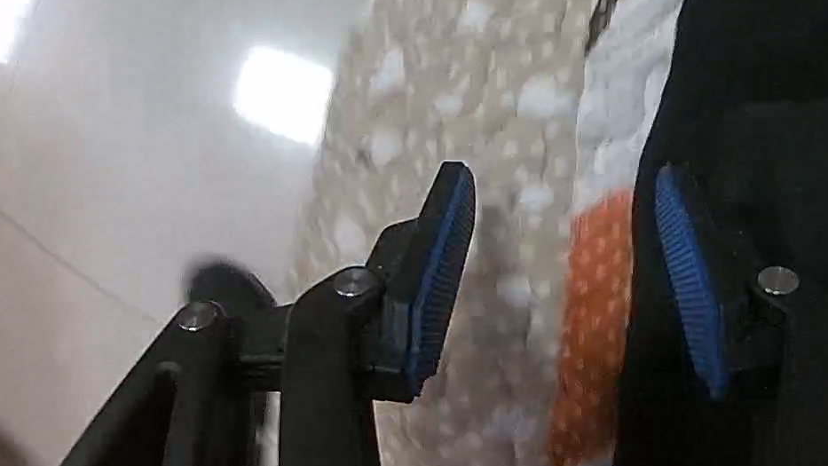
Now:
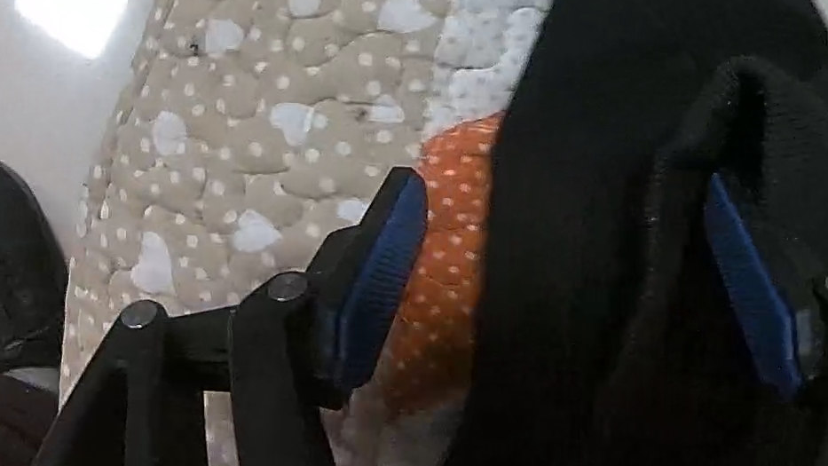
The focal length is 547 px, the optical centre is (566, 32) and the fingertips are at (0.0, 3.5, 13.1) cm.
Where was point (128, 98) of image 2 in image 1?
[311, 210]
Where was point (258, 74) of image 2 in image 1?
[419, 174]
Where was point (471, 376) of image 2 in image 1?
[619, 427]
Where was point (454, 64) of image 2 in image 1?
[596, 138]
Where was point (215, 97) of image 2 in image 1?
[384, 200]
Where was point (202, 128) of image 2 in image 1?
[377, 229]
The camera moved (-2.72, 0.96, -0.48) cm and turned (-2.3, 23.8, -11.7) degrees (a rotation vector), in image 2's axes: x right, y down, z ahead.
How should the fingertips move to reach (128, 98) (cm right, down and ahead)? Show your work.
Same point in image 1: (311, 210)
Lens distortion: too large to triangulate
Estimated depth ≈ 11.9 cm
Right of the camera ≈ -12.6 cm
Down from the camera ≈ 1.9 cm
From the fingertips = (right, down, depth) − fingertips = (-12.6, 1.9, 11.9) − (0.0, 3.5, 13.1) = (-12.6, -1.6, -1.2) cm
Would closing now pinch that exact spot? no
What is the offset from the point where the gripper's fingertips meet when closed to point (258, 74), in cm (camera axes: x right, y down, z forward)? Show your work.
Same point in image 1: (419, 174)
Lens distortion: too large to triangulate
Estimated depth ≈ 12.7 cm
Right of the camera ≈ -8.1 cm
Down from the camera ≈ 1.1 cm
From the fingertips = (right, down, depth) − fingertips = (-8.1, 1.1, 12.7) − (0.0, 3.5, 13.1) = (-8.1, -2.4, -0.4) cm
Would closing now pinch that exact spot? no
